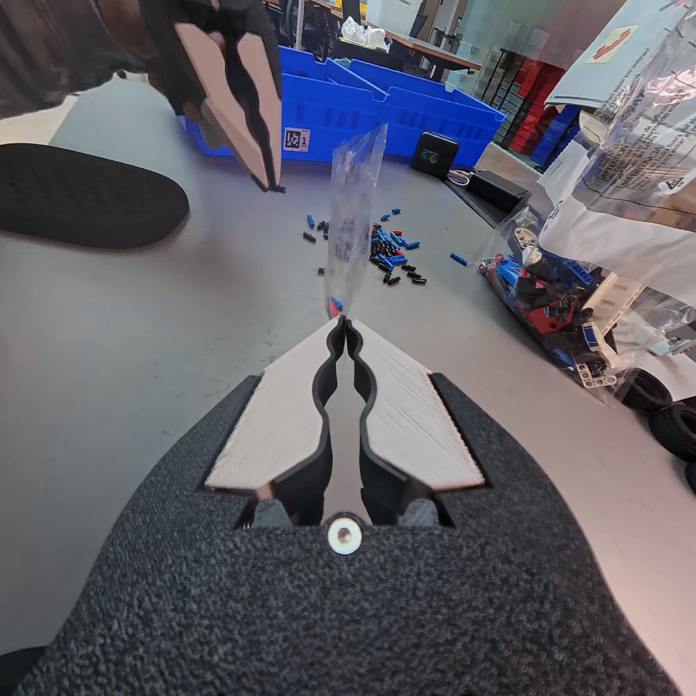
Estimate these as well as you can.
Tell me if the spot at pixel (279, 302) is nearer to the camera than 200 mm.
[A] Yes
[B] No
B
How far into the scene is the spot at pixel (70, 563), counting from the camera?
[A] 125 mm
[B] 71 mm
A
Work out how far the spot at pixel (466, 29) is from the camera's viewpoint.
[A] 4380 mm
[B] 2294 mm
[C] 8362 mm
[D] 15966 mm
A
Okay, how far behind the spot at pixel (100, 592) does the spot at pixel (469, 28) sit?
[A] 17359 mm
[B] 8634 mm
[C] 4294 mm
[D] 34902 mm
C
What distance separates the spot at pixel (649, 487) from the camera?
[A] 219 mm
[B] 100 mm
A
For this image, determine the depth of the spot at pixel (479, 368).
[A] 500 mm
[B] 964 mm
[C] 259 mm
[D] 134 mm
C
